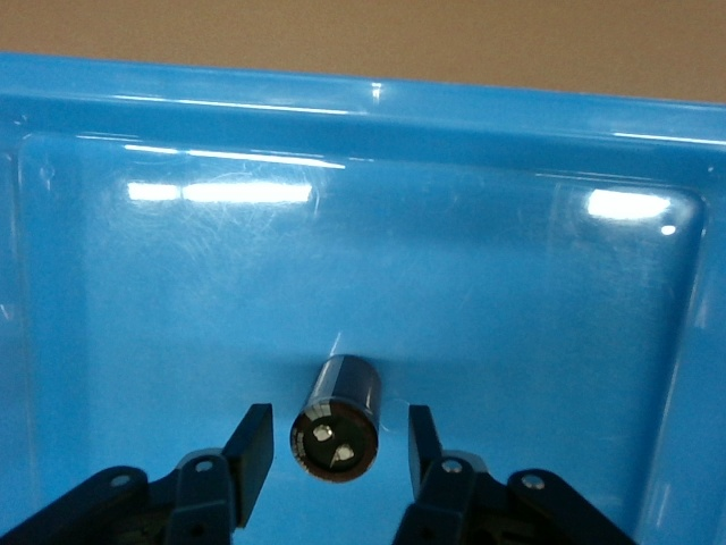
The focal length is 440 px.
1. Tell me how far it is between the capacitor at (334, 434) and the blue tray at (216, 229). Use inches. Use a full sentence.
A straight line from the capacitor at (334, 434) to the blue tray at (216, 229) would be 3.8 inches long.
